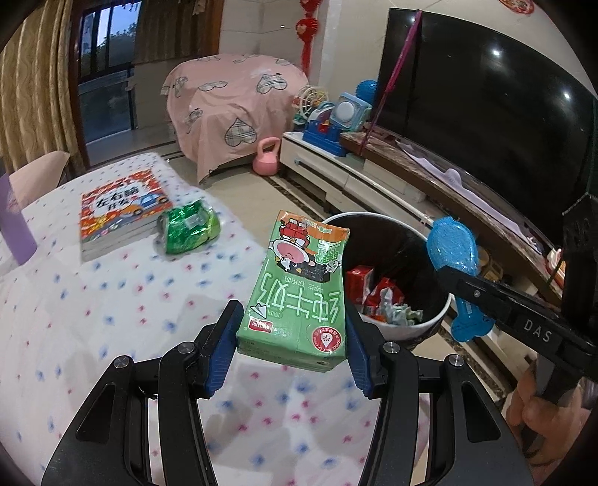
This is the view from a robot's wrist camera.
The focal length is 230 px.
Measured from the camera, the spot at pixel <330, 141> is 43.3 in away.
How much farther the spot at pixel <132, 245> is than the spot at pixel <307, 247> from the camera: 6.0 in.
The distance of the spot at pixel <330, 141> from the spot at pixel <307, 247> is about 44.7 in.
In camera coordinates, the spot at pixel <249, 363> has a depth of 7.6 in.
